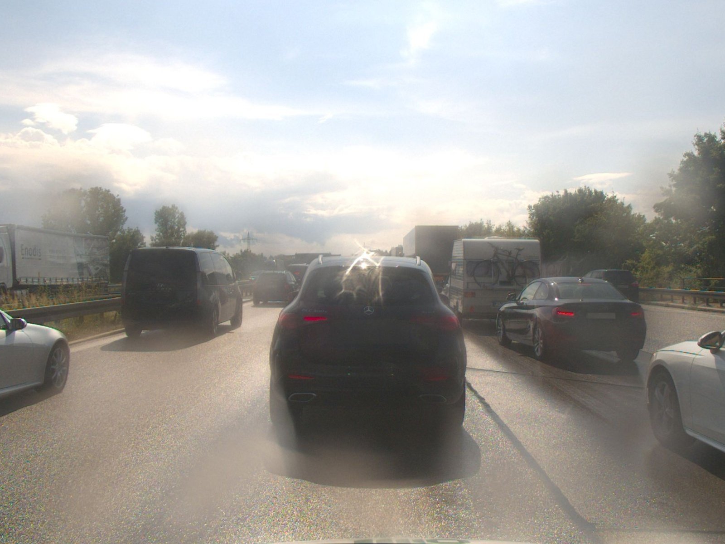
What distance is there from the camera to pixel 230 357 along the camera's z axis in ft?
43.3

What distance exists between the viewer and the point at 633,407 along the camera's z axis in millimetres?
8470

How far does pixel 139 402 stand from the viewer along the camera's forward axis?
8.60 meters

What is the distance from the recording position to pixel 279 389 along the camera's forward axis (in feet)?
20.5

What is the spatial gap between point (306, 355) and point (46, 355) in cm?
398

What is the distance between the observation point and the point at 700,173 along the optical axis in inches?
1469

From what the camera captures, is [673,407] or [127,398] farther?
[127,398]

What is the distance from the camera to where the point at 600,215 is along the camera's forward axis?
58.5 meters

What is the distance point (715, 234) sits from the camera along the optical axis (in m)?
41.0

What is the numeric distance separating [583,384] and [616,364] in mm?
2093

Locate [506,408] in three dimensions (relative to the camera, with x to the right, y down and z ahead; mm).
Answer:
(1673, 1510, 8460)

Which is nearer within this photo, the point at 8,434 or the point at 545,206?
the point at 8,434

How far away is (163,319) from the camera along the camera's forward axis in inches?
609

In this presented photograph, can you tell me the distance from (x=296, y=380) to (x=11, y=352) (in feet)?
11.2

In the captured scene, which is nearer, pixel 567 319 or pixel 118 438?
pixel 118 438

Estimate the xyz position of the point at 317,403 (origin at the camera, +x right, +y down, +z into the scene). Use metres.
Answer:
(-0.38, 1.07, 6.25)

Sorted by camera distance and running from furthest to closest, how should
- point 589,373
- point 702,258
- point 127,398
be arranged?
point 702,258
point 589,373
point 127,398

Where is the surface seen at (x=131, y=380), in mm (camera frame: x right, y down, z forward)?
(-3223, 1438, 10273)

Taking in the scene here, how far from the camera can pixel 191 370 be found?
11.5 metres

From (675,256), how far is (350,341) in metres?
43.8

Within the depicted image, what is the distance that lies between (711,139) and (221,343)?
108ft

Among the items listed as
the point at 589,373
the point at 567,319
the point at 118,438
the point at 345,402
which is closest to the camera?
the point at 345,402

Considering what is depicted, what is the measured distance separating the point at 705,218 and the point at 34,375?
1492 inches
